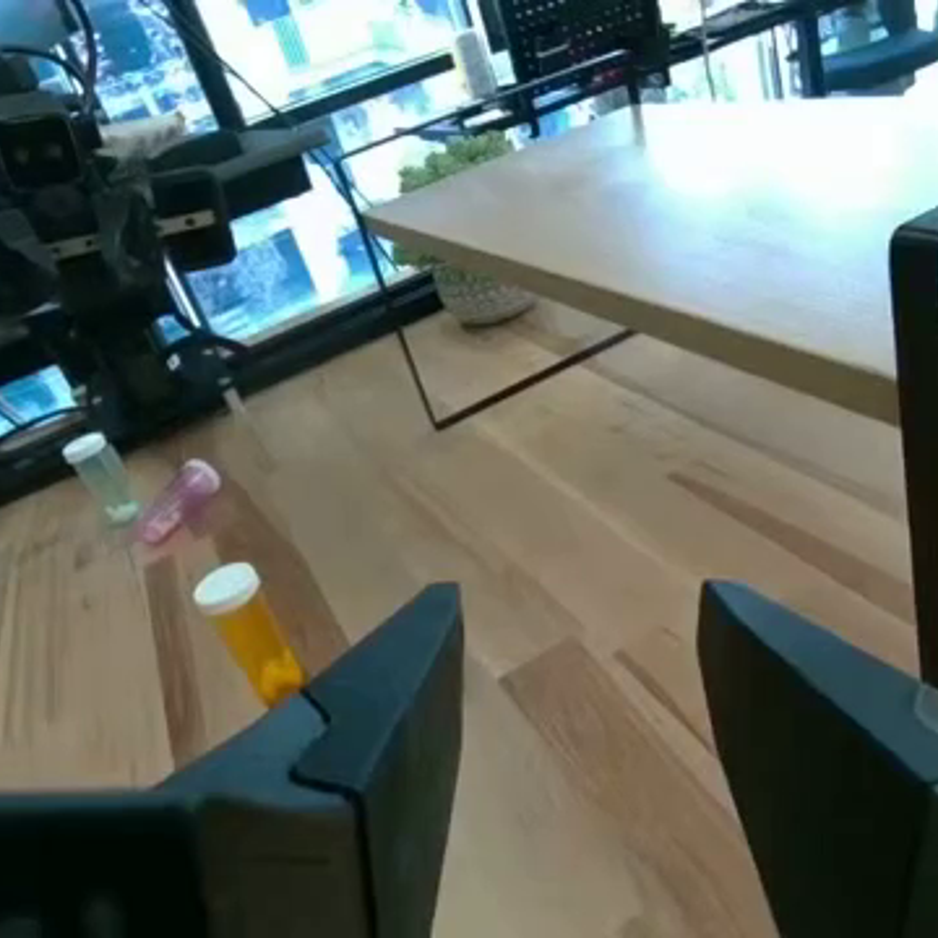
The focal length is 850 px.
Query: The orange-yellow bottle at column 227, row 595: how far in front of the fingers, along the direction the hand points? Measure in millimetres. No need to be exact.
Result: About 207 mm.
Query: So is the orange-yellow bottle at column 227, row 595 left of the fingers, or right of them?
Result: Left.
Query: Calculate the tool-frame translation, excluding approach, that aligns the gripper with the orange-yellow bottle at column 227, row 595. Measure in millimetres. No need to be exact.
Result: Left: 128 mm, down: 113 mm.
